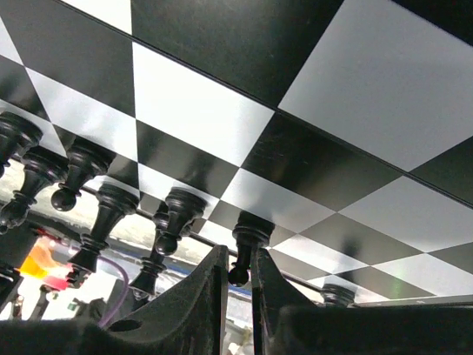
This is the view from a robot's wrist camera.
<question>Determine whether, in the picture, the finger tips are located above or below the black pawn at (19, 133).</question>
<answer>In the picture, the finger tips are below the black pawn at (19, 133).</answer>
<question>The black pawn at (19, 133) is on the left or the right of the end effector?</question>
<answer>Going by the photo, left.</answer>
